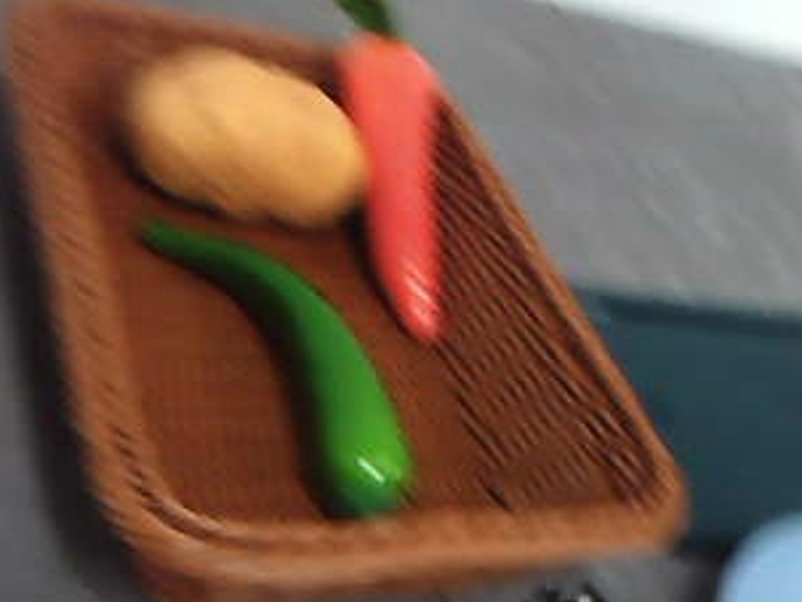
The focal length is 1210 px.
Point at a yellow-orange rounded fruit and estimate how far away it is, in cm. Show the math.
Pixel: (246, 134)
Endpoints: (217, 212), (269, 64)
Size in the image = sqrt((269 - 217)**2 + (212 - 64)**2) = 157 px
True size ~ 6.3 cm
Distance from the camera = focal length * true size / size in the image = 1210 * 6.3 / 157 = 48.6 cm
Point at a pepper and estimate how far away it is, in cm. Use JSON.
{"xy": [342, 382], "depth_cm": 41.1}
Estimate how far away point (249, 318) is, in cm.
46.1
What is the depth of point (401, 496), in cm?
39.4
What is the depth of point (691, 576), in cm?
49.0
